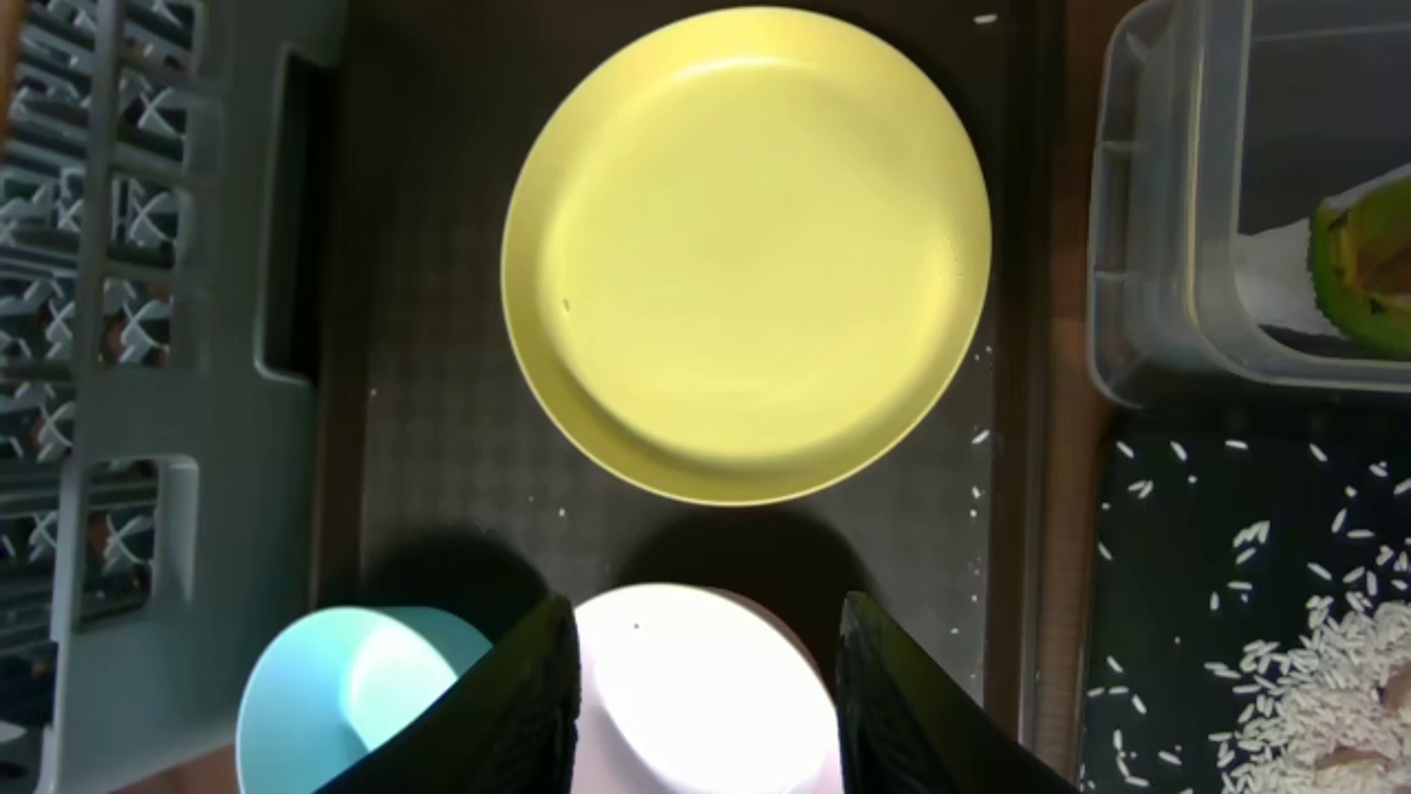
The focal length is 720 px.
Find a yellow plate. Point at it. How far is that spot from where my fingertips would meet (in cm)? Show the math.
Where the fingertips would meet: at (697, 656), depth ≈ 9.5 cm
Yellow plate: at (746, 274), depth ≈ 27.9 cm
Forward = object depth - fingertip depth = 27.9 - 9.5 = 18.4 cm
Right of the fingertips ≈ 1.9 cm
Down from the fingertips ≈ -8.1 cm
Distance = √(forward² + right² + down²) = √(18.4² + 1.9² + (-8.1)²) = 20.2 cm
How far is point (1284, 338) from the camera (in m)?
0.202
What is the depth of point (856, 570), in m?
0.265
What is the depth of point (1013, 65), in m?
0.255
